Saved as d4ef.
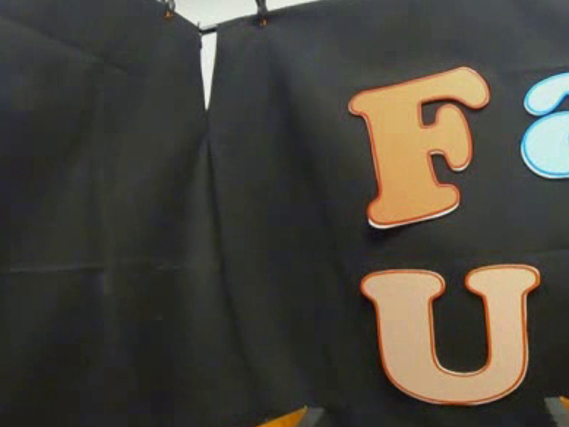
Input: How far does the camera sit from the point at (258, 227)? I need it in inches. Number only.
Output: 38.8
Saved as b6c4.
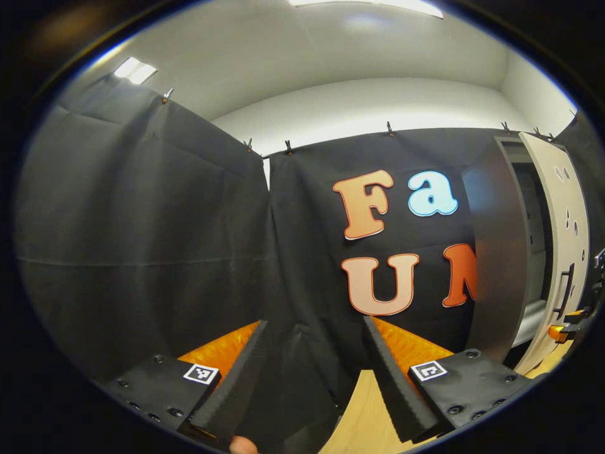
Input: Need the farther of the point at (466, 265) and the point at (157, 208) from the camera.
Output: point at (466, 265)
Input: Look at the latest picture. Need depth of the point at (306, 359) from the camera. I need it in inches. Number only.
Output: 32.1
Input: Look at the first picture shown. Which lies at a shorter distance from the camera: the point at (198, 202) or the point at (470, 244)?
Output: point at (470, 244)
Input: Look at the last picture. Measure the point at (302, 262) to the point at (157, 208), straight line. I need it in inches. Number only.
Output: 27.5
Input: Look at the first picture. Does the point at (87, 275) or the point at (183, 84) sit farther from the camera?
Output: point at (183, 84)
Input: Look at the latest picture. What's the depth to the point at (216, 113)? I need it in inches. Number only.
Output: 64.7
